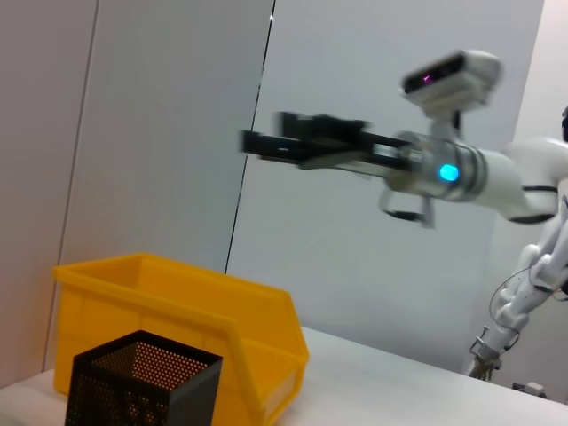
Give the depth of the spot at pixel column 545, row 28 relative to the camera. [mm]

2303

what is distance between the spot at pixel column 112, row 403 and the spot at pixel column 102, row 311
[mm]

162

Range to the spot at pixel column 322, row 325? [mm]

878

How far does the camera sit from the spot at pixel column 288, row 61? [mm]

877

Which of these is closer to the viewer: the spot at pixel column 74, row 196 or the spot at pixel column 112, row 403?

spot at pixel column 112, row 403

